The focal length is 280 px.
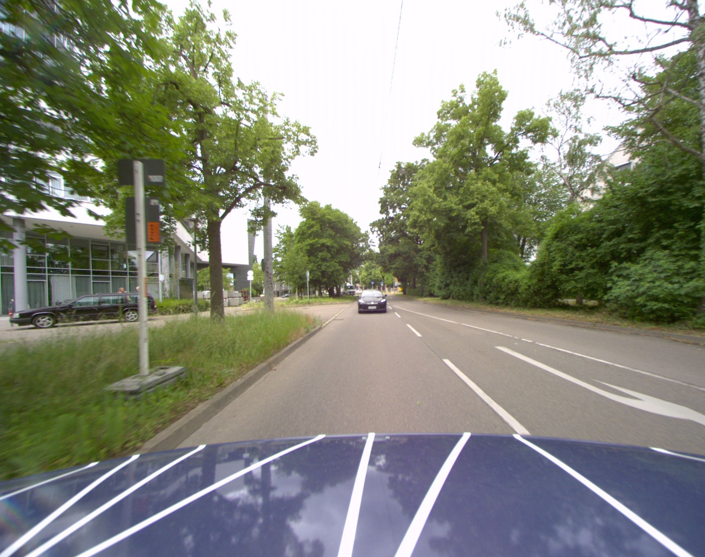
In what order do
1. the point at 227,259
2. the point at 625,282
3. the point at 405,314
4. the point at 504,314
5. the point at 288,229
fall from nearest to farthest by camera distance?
the point at 625,282
the point at 504,314
the point at 405,314
the point at 288,229
the point at 227,259

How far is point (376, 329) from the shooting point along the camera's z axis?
1136cm

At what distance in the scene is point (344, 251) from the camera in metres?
33.8

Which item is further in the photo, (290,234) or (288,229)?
(288,229)

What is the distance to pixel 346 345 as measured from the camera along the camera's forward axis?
8310 millimetres

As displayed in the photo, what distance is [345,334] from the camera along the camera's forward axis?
10.3 metres

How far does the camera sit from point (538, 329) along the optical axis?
33.0 feet

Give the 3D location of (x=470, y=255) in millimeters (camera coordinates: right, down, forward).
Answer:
(9143, -1758, 21244)

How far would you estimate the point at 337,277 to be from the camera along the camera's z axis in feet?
106

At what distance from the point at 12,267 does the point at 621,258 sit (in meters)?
36.3

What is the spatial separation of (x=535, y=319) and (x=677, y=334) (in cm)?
494

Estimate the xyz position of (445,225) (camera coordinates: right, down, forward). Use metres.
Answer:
(5.13, -2.90, 15.22)

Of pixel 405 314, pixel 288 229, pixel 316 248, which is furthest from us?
pixel 288 229

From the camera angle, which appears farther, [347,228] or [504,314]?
[347,228]

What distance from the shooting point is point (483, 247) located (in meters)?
17.8

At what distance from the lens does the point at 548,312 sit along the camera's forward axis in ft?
42.1

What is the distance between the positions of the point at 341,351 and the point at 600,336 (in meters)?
8.18

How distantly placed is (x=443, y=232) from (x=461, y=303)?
6.26 metres

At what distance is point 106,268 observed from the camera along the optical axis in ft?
93.5

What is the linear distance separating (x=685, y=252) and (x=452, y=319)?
8.52 meters

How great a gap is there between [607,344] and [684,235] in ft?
11.8

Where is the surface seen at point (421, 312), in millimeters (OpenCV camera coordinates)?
(4660, 2243, 18333)

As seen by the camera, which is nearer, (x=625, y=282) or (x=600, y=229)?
(x=625, y=282)
